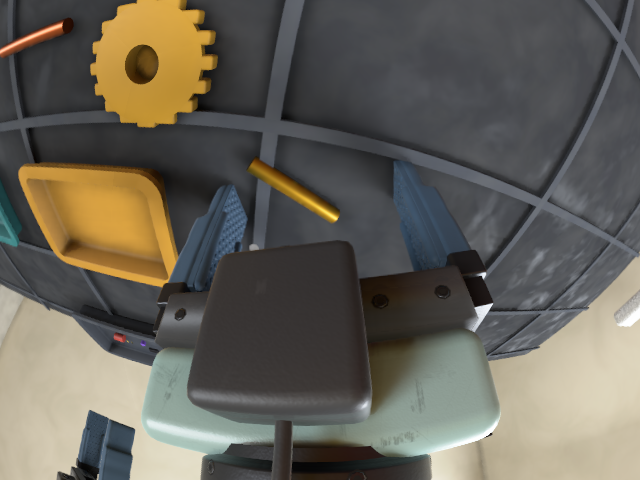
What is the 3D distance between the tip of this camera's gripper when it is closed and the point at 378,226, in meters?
0.05

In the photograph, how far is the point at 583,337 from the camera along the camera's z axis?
0.97 metres

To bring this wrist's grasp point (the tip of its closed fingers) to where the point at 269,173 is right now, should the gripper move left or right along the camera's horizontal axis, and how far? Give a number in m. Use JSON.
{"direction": "left", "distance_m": 0.024}

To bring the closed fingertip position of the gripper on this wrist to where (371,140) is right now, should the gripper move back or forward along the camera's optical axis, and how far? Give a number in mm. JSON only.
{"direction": "back", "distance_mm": 26}

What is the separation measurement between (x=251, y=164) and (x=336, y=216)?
0.06 metres

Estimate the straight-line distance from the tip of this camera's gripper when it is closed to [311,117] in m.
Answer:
0.04

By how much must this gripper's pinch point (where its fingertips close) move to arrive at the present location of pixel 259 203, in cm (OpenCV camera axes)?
(-3.3, 0.7, 0.1)

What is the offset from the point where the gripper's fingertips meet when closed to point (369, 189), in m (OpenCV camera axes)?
(0.033, -0.001, 0.001)

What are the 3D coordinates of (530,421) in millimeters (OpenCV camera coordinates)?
(1470, 1267, 1136)

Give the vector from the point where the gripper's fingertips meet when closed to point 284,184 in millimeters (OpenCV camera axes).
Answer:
(-16, -1, -13)

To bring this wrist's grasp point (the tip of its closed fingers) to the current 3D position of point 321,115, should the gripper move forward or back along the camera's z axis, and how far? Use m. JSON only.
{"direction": "back", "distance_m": 0.031}

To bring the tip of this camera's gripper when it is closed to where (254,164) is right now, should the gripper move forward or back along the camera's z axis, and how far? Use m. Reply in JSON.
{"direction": "back", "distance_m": 0.022}

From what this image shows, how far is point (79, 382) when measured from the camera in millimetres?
1206

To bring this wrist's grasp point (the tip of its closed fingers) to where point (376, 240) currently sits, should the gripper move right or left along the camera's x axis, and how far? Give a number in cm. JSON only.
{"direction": "right", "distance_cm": 4.3}

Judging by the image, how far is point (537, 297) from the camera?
0.862 ft

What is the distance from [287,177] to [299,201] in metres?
0.02

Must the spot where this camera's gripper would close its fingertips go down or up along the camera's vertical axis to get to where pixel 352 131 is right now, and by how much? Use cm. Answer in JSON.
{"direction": "up", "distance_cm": 2.7}

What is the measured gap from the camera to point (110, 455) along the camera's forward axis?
0.428 feet

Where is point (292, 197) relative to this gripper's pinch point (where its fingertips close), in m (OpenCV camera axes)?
(-0.013, 0.005, -0.007)
